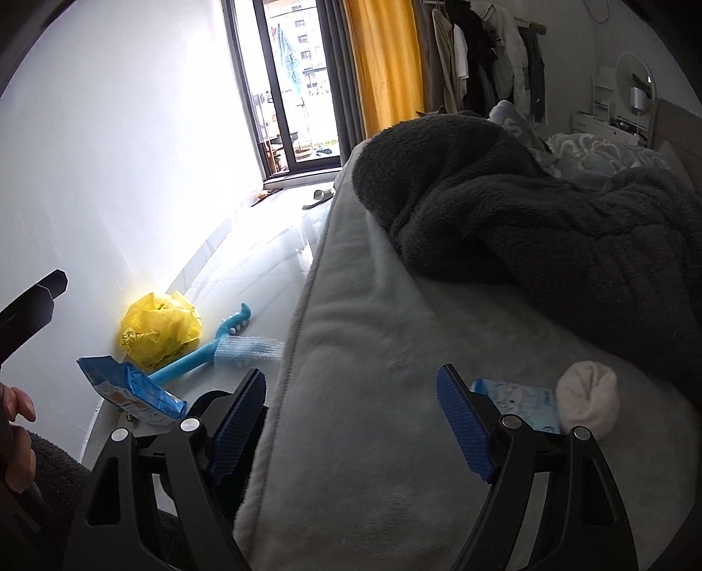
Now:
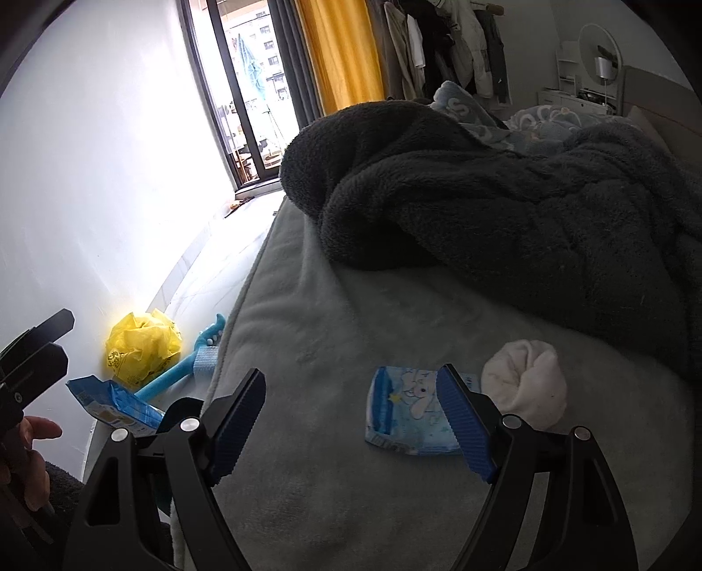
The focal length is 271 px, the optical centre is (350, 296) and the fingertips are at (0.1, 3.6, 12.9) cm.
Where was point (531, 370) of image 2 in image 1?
[598, 387]
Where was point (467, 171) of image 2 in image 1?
[549, 202]
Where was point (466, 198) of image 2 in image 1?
[549, 228]
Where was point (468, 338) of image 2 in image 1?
[538, 355]
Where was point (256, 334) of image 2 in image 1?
[336, 336]
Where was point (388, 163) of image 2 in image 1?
[485, 183]
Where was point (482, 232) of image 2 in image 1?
[561, 262]
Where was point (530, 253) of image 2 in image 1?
[595, 285]
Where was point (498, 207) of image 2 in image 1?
[573, 240]
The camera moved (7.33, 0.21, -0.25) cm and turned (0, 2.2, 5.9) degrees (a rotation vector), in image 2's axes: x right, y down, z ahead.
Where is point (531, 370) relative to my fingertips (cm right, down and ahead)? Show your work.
Same point in image 1: (598, 387)
Lens distortion: too large to triangulate
Depth by eye ≈ 13.6 cm
Right of the camera ≈ 11.3 cm
Down from the camera ≈ 4.6 cm
Offset = (right, down, depth) - fingertips = (11.3, 4.6, 13.6) - (0.1, 3.6, 12.9) = (11.2, 1.0, 0.7) cm
Is that point where the fingertips would close? no
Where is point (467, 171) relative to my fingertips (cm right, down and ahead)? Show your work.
Same point in image 1: (549, 202)
Lens distortion: too large to triangulate
Depth by eye ≈ 21.4 cm
Right of the camera ≈ 10.8 cm
Down from the camera ≈ -11.6 cm
Offset = (right, down, depth) - fingertips = (10.8, -11.6, 21.4) - (0.1, 3.6, 12.9) = (10.7, -15.2, 8.5) cm
Is that point where the fingertips would close? no
